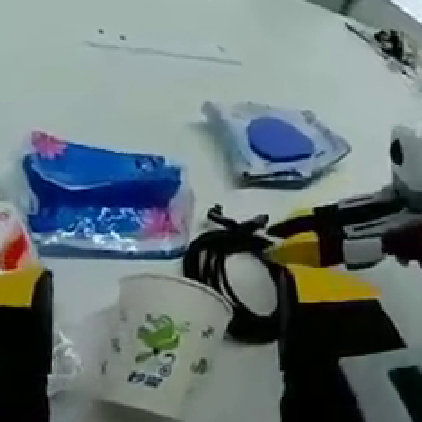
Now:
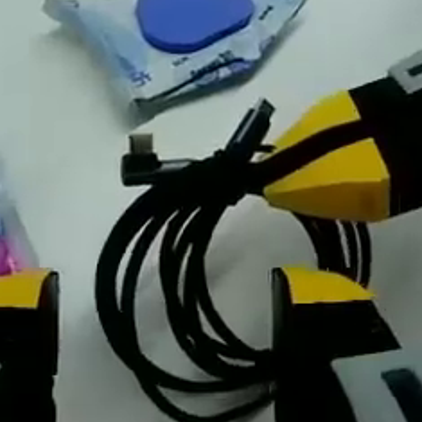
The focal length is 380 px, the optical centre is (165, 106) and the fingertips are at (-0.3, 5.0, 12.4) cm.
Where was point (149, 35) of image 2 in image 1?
[253, 144]
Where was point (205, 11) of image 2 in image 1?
[285, 141]
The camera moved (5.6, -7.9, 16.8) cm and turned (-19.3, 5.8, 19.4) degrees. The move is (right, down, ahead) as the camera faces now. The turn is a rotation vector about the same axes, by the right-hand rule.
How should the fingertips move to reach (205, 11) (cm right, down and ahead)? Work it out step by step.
Match in image 1: (285, 141)
Lens distortion: too large to triangulate
Depth by eye: about 28.9 cm
Right of the camera: about 3.1 cm
Down from the camera: about -7.4 cm
Offset = (right, down, depth) - fingertips = (3.1, -7.4, 28.9) - (-0.3, 5.0, 12.4) = (3.4, -12.4, 16.5) cm
If I closed now, would that point be between the fingertips? no
